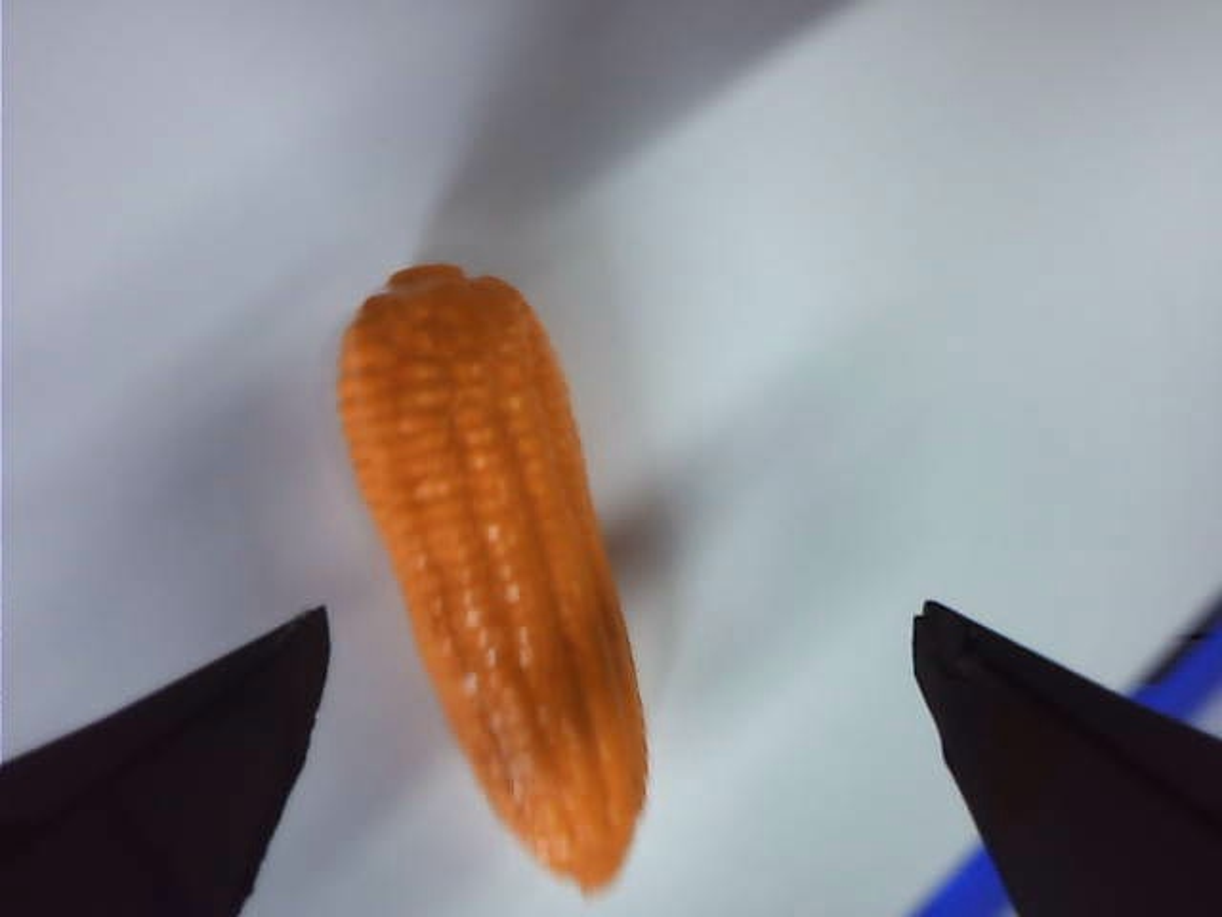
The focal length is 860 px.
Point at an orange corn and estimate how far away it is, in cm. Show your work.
Position in the image: (461, 428)
Endpoints: (407, 602), (603, 553)
Apparent span = sqrt((603 - 407)**2 + (602 - 553)**2) = 202 px
True span ~ 4.2 cm
Distance from the camera = focal length * true span / apparent span = 860 * 4.2 / 202 = 17.9 cm
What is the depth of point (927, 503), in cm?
23.5
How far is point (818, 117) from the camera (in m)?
0.231
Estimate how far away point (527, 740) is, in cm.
17.1
